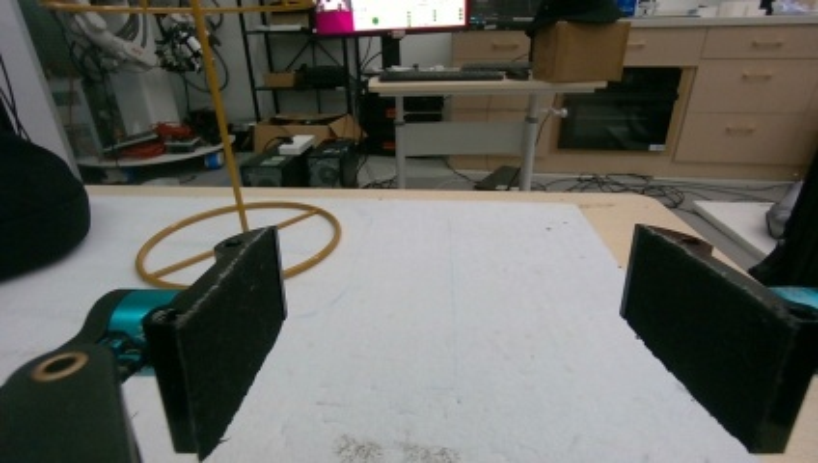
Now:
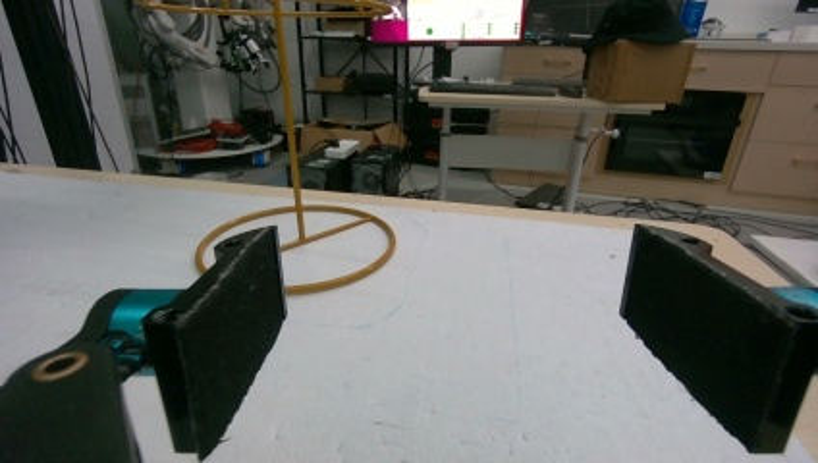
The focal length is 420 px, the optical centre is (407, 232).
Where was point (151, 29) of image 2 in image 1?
[80, 31]
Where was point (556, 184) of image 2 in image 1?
[512, 166]
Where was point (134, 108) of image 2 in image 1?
[69, 116]
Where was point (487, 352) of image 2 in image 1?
[426, 327]
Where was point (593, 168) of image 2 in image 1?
[547, 148]
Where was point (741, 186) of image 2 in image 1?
[683, 156]
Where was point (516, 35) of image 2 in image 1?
[461, 21]
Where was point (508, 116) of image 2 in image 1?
[461, 102]
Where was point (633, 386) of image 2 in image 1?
[560, 345]
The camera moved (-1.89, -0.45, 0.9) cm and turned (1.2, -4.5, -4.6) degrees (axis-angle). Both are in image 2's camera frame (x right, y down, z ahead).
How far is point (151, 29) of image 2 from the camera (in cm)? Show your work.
In image 1: (80, 31)
Lens distortion: small
Corrected for the turn = (80, 31) rotated by (-1.2, 4.5, 4.6) degrees = (148, 29)
Disparity in x = 148 - 151 = -3 px, too small to triangulate
Depth by eye ≈ 228.3 cm
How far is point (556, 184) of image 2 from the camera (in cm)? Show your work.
In image 1: (512, 166)
Lens distortion: small
Corrected for the turn = (512, 166) rotated by (-1.2, 4.5, 4.6) degrees = (552, 184)
Disparity in x = 552 - 556 = -4 px, too small to triangulate
Depth by eye ≈ 250.0 cm
